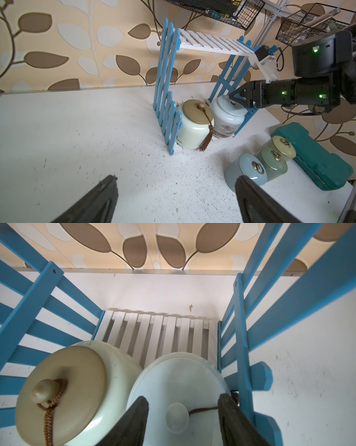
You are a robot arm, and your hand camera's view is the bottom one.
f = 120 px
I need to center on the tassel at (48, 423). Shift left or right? left
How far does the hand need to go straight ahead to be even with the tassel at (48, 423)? approx. 0.8 cm
